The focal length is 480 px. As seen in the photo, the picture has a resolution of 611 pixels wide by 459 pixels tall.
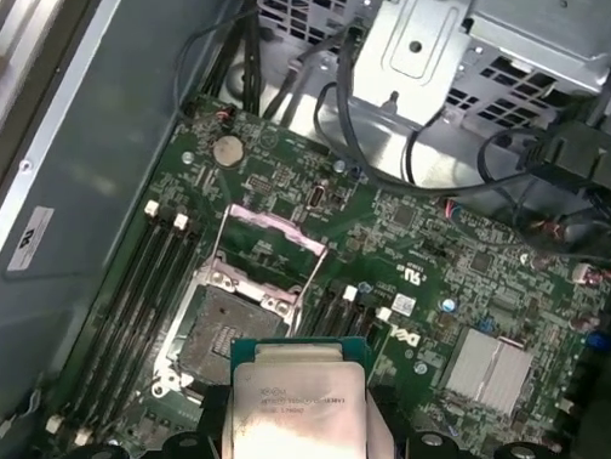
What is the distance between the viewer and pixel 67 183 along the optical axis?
0.211 metres

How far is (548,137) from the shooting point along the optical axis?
261 millimetres

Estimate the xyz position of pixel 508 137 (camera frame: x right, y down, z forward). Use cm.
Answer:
(14.2, -6.4, 34.4)

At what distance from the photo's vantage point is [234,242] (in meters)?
0.314

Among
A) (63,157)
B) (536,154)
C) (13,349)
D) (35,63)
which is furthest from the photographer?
(536,154)

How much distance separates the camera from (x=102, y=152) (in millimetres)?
232

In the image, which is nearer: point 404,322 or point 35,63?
point 35,63

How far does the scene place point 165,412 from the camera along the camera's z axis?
1.007ft

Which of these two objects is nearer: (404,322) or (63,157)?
(63,157)

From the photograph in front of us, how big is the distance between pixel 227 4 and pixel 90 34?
171mm

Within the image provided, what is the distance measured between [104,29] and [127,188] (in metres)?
0.133

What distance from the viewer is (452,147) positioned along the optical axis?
13.34 inches

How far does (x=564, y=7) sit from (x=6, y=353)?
1.080 feet

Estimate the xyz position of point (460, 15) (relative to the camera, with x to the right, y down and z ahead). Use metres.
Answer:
(0.078, -0.108, 0.244)

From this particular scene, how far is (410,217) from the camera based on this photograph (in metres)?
0.321

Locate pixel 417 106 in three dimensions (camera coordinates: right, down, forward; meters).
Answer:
(0.055, -0.061, 0.241)

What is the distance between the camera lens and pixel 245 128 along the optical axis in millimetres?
319

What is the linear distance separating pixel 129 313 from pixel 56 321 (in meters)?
0.047

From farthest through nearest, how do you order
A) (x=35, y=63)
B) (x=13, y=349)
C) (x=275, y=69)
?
(x=275, y=69), (x=13, y=349), (x=35, y=63)

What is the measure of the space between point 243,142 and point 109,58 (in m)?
0.135

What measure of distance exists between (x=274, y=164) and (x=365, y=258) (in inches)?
3.37

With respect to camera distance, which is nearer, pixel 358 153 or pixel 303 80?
pixel 358 153

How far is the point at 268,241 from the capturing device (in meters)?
0.316
